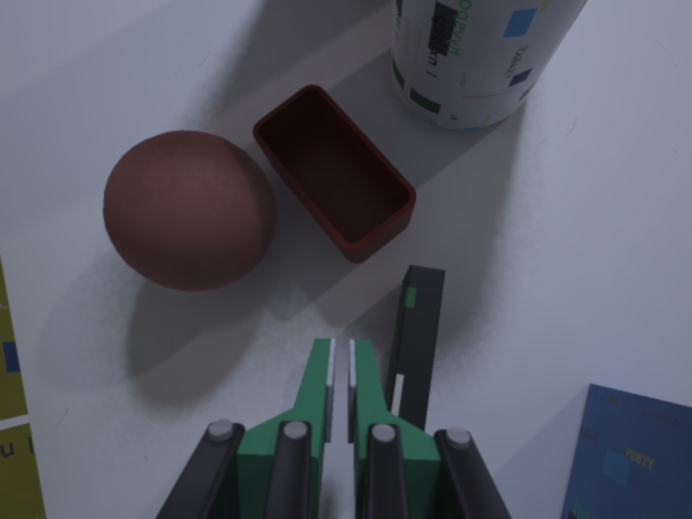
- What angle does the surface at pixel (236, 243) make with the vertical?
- 26 deg
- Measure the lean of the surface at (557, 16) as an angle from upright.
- 0 deg
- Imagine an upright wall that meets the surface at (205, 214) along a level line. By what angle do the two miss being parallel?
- 53 deg
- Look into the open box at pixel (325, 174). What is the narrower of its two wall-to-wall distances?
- 3.4 cm
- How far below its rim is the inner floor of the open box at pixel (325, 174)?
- 2.8 cm
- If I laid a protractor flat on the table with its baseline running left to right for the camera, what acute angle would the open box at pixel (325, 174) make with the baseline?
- 52 deg
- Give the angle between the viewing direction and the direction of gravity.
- 13 deg
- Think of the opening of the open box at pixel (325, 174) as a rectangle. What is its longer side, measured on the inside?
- 7.1 cm
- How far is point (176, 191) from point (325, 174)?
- 8.2 cm
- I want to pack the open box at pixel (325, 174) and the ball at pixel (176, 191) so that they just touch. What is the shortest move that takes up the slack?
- 0.6 cm
